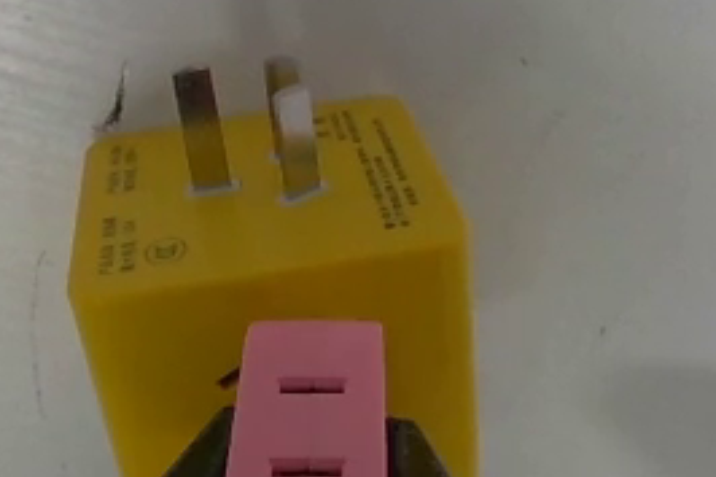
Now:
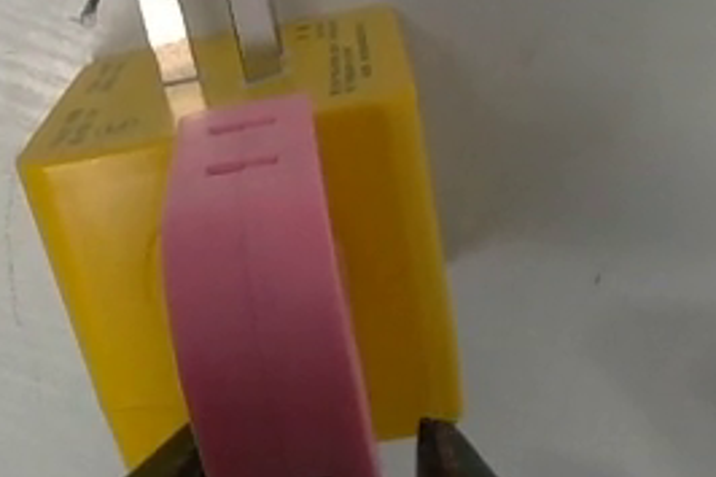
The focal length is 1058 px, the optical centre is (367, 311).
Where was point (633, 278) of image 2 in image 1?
[636, 327]
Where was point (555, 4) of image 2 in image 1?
[569, 87]
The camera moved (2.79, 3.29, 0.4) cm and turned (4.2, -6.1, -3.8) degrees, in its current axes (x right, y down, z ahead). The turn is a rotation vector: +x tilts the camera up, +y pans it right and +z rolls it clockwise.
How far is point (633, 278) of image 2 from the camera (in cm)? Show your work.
In image 1: (636, 327)
Lens distortion: small
Corrected for the turn = (636, 327) rotated by (-4.2, 6.1, 3.8) degrees = (757, 429)
Disparity in y = 429 - 278 = 151 px
Pixels from centre = 429 - 311 = 118 px
Depth = (focal length * move down - pixels from centre * move ahead) / disparity = (1058 * 3.29 - 118 * 0.4) / 151 = (3480.82 - 47.2) / 151 = 3433.62 / 151 = 22.7 cm
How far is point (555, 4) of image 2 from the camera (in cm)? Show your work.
In image 1: (569, 87)
Lens distortion: small
Corrected for the turn = (569, 87) rotated by (-4.2, 6.1, 3.8) degrees = (698, 180)
Disparity in y = 180 - 4 = 176 px
Pixels from centre = 180 - 311 = -131 px
Depth = (focal length * move down - pixels from centre * move ahead) / disparity = (1058 * 3.29 - (-131) * 0.4) / 176 = (3480.82 - (-52.4)) / 176 = 3533.22 / 176 = 20.1 cm
